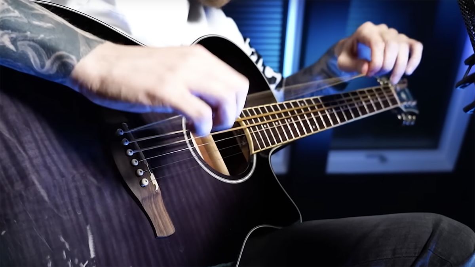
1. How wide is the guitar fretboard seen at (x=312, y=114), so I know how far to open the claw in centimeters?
5.1 cm
